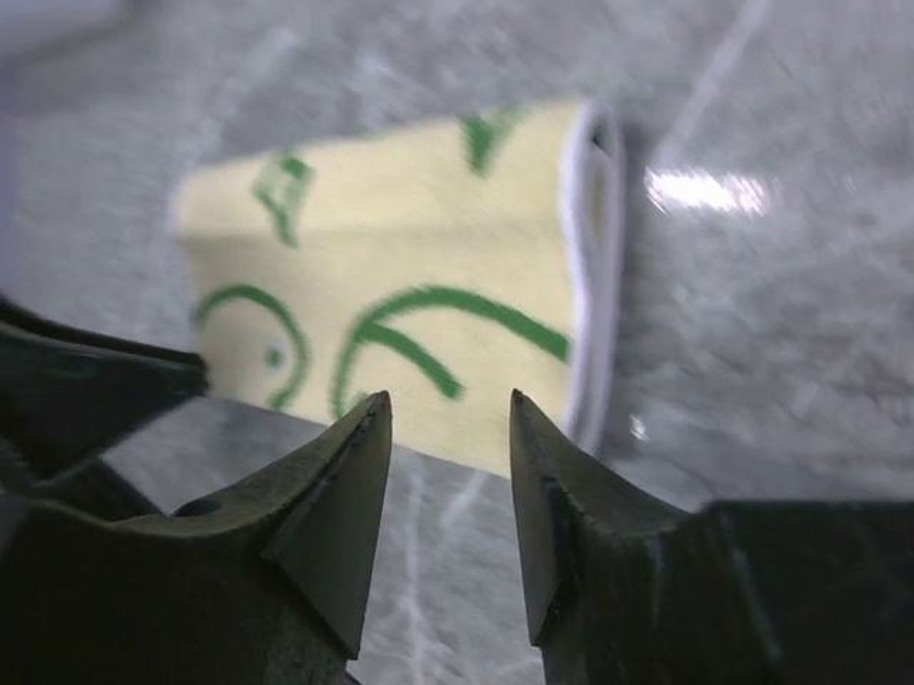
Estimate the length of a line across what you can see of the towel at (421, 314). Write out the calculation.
True span: about 12.8 cm
Opposite edges: (390, 132), (447, 458)
Apparent span = sqrt((447 - 390)^2 + (458 - 132)^2) = 331 px
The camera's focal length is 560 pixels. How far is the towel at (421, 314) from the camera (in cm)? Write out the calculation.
Depth = focal length * true span / apparent span = 560 * 12.8 / 331 = 21.7 cm
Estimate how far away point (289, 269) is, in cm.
26.6
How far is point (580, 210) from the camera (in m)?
0.153
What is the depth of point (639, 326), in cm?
18.0
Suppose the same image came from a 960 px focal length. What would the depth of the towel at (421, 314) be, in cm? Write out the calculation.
Depth = focal length * true span / apparent span = 960 * 12.8 / 331 = 37.1 cm
